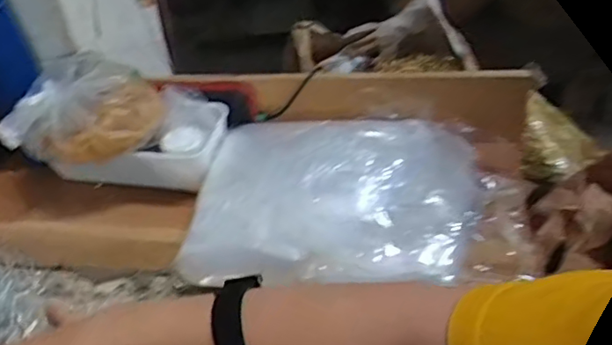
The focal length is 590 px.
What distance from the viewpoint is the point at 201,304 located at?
414 mm

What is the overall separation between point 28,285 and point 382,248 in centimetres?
34.2

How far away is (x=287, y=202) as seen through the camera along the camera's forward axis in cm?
53.7

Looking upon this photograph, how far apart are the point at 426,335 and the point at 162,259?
13.20 inches

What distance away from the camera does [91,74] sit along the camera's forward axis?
0.58 meters

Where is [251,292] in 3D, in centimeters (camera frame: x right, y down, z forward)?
(-3.8, 8.3, 40.7)

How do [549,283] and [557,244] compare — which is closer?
[549,283]

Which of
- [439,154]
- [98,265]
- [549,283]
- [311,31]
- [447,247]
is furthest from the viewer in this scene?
[311,31]

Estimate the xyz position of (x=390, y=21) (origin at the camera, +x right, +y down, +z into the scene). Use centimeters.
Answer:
(15.3, -27.2, 106.8)

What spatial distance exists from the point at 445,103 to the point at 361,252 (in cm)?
20.0

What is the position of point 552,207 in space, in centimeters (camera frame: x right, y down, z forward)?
(24.9, 3.5, 59.6)

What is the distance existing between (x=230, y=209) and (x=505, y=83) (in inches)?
11.63

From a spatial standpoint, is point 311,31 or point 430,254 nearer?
point 430,254

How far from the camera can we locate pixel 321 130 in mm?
592

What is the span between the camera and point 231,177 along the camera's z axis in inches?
22.56

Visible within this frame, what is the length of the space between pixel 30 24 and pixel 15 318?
1.010ft

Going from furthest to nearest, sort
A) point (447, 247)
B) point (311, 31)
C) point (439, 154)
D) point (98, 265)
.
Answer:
1. point (311, 31)
2. point (98, 265)
3. point (439, 154)
4. point (447, 247)

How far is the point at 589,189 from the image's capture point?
59.6 centimetres

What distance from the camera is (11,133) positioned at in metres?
0.57

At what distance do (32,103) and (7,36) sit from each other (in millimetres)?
99

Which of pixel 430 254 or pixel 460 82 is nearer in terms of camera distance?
pixel 430 254

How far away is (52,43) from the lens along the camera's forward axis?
2.121 feet

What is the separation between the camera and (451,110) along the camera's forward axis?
0.61 meters
